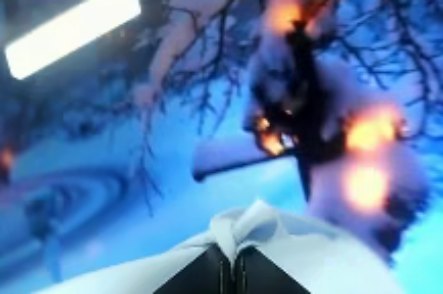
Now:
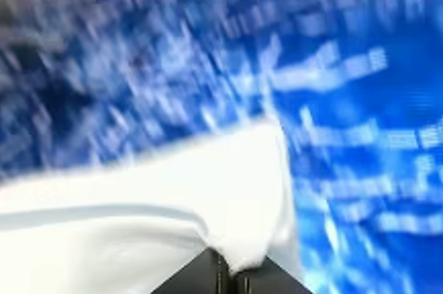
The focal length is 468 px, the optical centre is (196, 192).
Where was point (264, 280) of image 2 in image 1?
on the gripper
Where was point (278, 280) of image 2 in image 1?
on the gripper
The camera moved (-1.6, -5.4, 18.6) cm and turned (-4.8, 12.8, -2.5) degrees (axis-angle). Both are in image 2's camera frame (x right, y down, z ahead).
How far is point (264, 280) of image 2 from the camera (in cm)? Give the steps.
Match in image 1: it moves with the camera, so can't triangulate
Estimated depth ≈ 13.5 cm
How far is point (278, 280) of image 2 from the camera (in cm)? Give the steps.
Match in image 1: it moves with the camera, so can't triangulate
Estimated depth ≈ 13.5 cm
